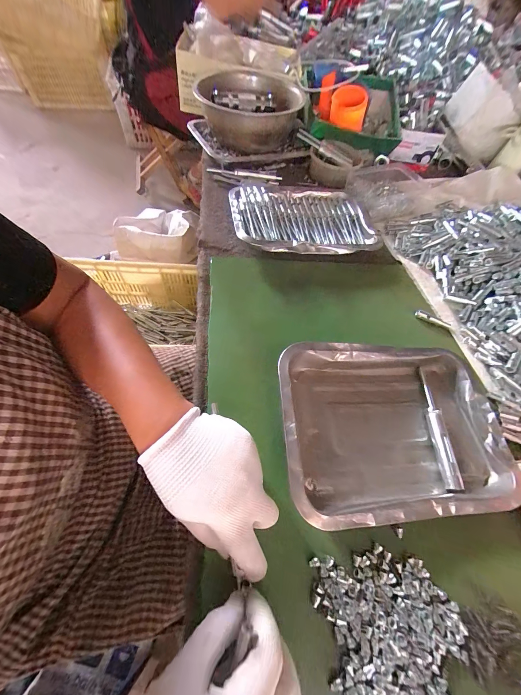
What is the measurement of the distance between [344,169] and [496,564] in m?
0.657

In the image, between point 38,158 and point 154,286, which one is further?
point 38,158

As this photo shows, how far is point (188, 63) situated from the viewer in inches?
23.31

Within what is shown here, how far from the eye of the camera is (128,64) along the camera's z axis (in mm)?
957

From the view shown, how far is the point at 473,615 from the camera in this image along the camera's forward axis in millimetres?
233

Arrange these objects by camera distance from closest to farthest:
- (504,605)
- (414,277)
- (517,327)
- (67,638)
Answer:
(504,605)
(67,638)
(517,327)
(414,277)

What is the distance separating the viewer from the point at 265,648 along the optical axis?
16.8cm

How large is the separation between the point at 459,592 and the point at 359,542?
0.096 meters

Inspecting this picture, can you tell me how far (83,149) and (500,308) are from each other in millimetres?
2132

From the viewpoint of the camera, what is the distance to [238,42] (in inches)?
24.26

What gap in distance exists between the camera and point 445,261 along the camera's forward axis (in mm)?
459

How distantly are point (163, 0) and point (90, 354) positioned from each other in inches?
36.93

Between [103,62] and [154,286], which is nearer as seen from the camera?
[154,286]

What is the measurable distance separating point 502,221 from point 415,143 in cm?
27.0

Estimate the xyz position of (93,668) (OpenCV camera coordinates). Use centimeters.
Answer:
(-28.4, 54.3, 44.0)

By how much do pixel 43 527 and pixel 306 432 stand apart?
24.7 cm

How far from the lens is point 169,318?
0.949 metres

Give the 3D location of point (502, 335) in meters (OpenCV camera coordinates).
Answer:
(0.359, -0.018, 0.385)

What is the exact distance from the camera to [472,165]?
0.664 meters

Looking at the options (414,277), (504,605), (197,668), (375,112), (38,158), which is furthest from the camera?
(38,158)

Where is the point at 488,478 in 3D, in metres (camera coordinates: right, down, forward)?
(0.257, 0.147, 0.292)

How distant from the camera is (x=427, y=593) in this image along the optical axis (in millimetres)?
236
